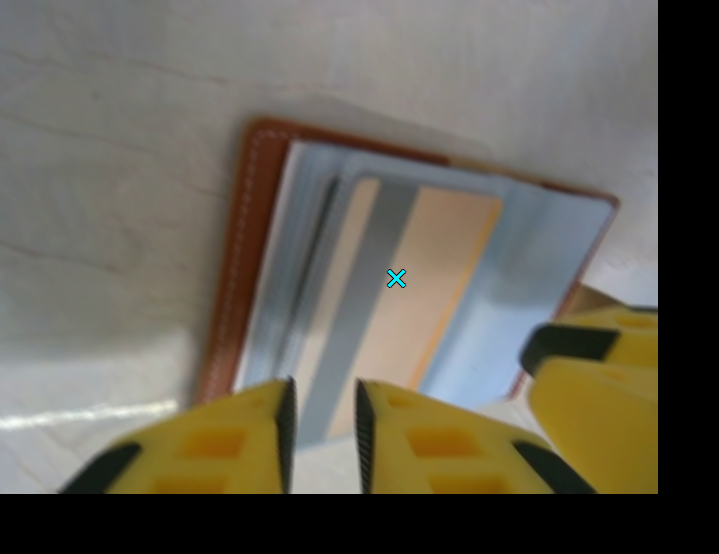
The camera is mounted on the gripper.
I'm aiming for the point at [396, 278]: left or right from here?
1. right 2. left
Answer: 1.
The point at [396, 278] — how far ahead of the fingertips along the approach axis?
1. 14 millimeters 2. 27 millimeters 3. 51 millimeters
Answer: 2.
